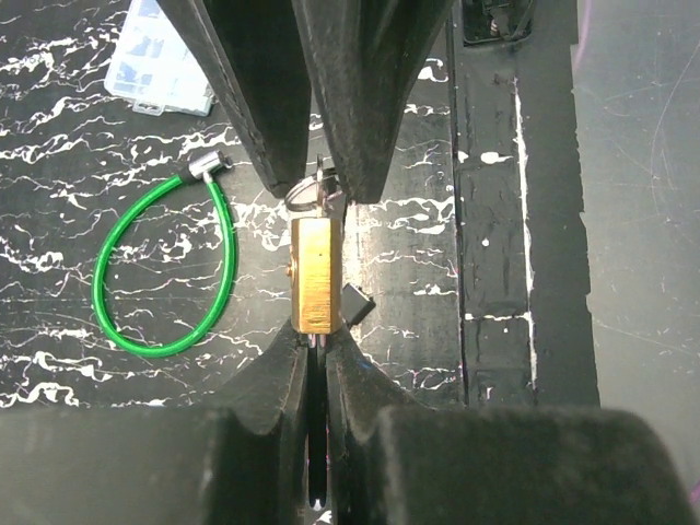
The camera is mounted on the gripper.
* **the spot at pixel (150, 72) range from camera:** 57.8 centimetres
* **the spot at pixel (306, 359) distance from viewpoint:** 10.4 centimetres
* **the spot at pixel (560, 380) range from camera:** 45.8 centimetres
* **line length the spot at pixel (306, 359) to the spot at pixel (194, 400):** 48.1 centimetres
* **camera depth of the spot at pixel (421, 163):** 51.8 centimetres
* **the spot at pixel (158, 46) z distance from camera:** 58.2 centimetres
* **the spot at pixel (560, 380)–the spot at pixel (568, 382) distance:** 0.7 centimetres
